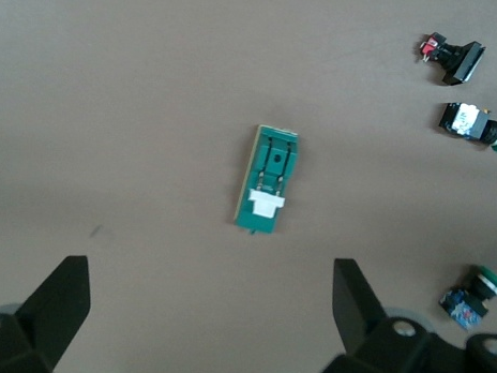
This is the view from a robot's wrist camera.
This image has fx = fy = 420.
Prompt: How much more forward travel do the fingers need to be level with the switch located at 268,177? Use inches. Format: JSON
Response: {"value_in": 12.0}

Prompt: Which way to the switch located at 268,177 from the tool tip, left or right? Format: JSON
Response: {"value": "right"}

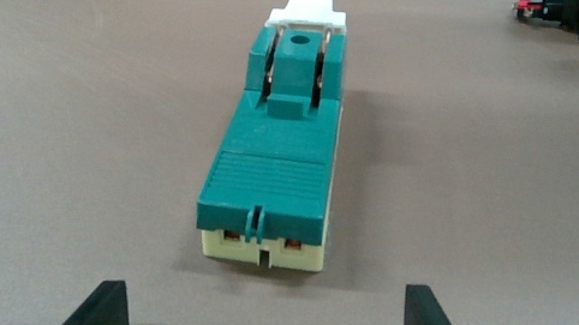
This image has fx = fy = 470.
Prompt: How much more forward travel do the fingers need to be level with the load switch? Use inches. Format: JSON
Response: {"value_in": 0.7}

